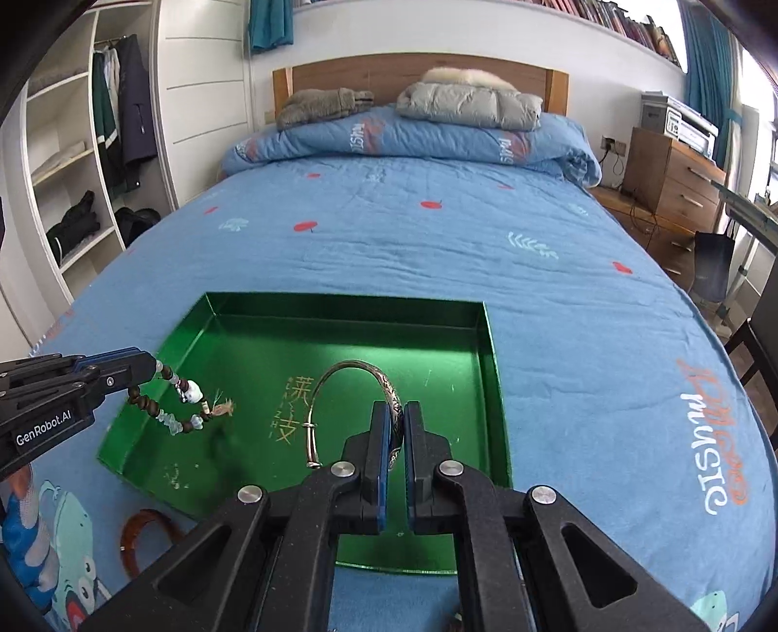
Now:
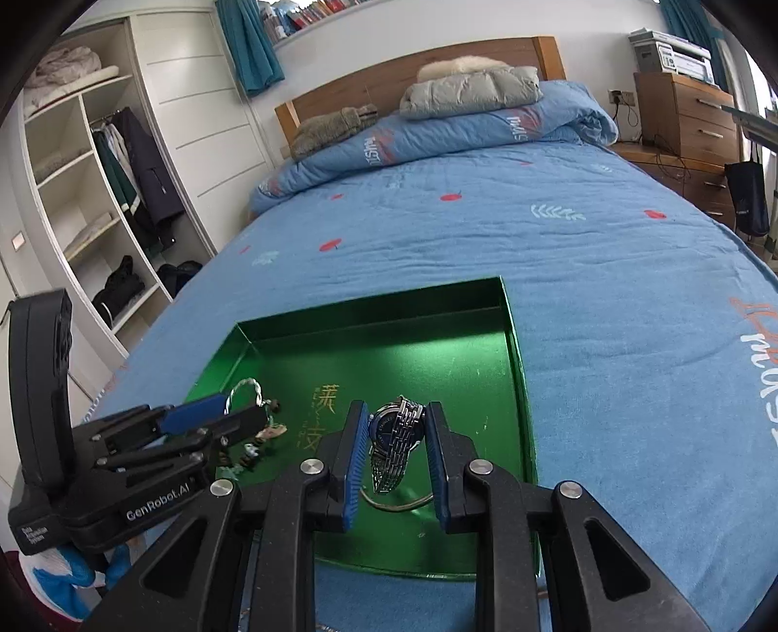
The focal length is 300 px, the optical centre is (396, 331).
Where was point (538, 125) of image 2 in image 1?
[527, 152]
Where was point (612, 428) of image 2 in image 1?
[564, 453]
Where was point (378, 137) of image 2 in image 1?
[368, 126]
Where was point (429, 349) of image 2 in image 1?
[403, 357]
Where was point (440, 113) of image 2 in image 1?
[436, 117]
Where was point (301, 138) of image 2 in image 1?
[291, 108]
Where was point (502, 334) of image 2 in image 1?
[474, 356]
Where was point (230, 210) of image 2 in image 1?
[200, 164]
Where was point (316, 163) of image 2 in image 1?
[299, 136]
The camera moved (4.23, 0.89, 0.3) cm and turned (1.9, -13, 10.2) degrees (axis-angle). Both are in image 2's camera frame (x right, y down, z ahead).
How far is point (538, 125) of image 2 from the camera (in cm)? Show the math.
In image 1: (527, 152)
Lens distortion: too large to triangulate
Estimated depth ~ 77.3 cm
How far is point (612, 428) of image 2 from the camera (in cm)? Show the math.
In image 1: (564, 453)
Lens distortion: too large to triangulate
Estimated depth ~ 14.6 cm
